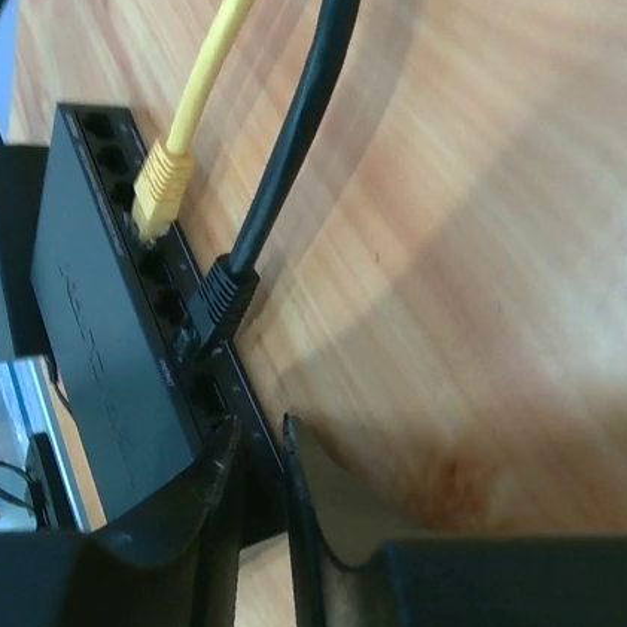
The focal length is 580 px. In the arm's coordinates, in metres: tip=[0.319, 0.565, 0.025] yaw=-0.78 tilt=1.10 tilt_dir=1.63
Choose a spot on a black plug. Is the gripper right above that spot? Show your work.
Black plug: pixel (218, 304)
Where the gripper would land: (283, 420)
Error right in the picture ≈ -0.009 m
Error up in the picture ≈ 0.030 m
Picture right, in the arm's axes = (cos(yaw), sin(yaw)) = (cos(-0.78), sin(-0.78)) = (0.711, -0.703)
Picture up, in the arm's axes = (-sin(yaw), cos(yaw)) = (0.703, 0.711)
Move = error right × picture right + error up × picture up = -0.009 × (0.711, -0.703) + 0.030 × (0.703, 0.711) = (0.015, 0.028) m
Goal = tip + move = (0.319, 0.565) + (0.015, 0.028) = (0.334, 0.593) m
Length of the move = √(0.015² + 0.028²) = 0.032 m
Lined up (within 0.02 m)? 0.032 ≥ 0.02, so no
